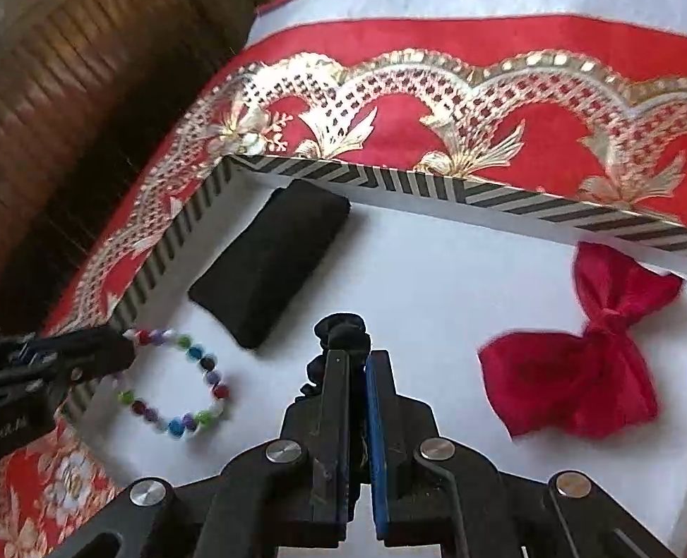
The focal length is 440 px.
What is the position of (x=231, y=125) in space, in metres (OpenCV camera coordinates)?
(-0.105, -0.143, 0.382)

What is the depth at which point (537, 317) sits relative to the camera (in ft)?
0.66

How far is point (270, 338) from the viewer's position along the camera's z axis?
251 millimetres

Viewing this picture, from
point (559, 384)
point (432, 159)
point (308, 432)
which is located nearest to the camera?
point (308, 432)

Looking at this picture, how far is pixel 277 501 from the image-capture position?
7.2 centimetres

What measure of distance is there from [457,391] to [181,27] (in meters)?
0.59

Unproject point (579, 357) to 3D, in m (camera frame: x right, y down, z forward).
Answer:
(0.099, 0.034, 0.164)

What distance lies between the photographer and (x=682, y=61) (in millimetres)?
193

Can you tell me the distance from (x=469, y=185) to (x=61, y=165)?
47.4 cm

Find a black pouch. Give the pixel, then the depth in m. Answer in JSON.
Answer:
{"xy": [271, 264], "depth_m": 0.245}

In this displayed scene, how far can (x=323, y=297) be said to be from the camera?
25.2 centimetres

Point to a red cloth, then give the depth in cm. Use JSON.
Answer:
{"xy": [556, 86], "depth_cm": 23.5}

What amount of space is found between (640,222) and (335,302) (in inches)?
6.63

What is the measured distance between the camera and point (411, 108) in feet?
0.93

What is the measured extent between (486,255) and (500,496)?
177mm

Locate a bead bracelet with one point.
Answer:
(178,382)

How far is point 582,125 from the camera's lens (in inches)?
8.96

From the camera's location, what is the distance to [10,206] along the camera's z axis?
39.3 cm

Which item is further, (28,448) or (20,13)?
(20,13)
